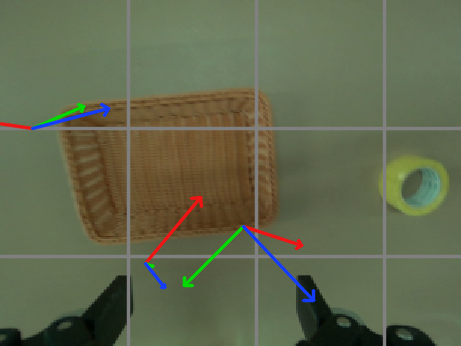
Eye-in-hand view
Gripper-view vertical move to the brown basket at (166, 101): up
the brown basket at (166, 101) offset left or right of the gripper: 3.8 inches left
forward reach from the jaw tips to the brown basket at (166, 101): 11.5 inches
